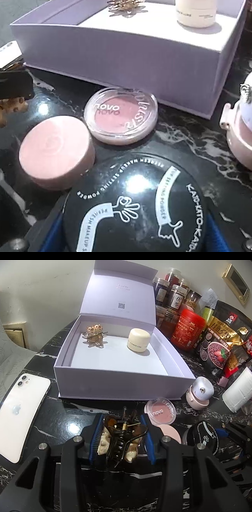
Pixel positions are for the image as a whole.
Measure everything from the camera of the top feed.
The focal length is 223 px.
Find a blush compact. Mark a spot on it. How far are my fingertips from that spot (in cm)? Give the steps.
Where the fingertips would meet: at (136, 202), depth: about 12.9 cm
Blush compact: at (121, 115), depth: about 16.5 cm
Ahead = object depth - fingertip depth = 16.5 - 12.9 = 3.6 cm
Right of the fingertips: about -1.1 cm
Down from the fingertips: about -5.6 cm
Distance = sqrt(ahead^2 + right^2 + down^2) = sqrt(3.6^2 + (-1.1)^2 + (-5.6)^2) = 6.7 cm
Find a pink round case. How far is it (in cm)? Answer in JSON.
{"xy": [56, 151], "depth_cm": 13.4}
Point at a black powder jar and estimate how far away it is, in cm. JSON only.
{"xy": [132, 202], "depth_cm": 9.9}
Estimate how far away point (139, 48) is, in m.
0.148
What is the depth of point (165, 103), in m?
0.177
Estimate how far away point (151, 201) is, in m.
0.099
